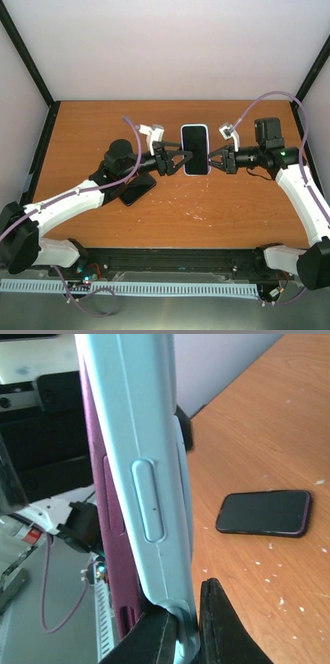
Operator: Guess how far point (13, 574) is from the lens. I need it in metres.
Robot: 0.932 m.
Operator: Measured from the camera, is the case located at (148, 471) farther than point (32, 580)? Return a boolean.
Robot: False
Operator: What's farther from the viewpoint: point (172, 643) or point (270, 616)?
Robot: Point (270, 616) is farther.
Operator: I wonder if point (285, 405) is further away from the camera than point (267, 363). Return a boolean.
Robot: False
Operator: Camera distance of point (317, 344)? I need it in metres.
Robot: That's 0.553 m.
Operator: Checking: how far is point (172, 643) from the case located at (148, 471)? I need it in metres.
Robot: Just about 0.044 m.
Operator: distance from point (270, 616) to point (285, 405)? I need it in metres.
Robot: Somewhere around 0.402 m.
